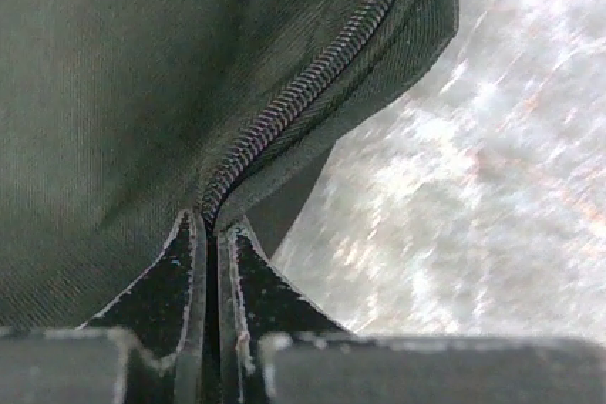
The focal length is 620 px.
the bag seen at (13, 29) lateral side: Left
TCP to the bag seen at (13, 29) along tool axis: 2.9 inches
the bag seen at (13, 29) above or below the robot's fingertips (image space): Above
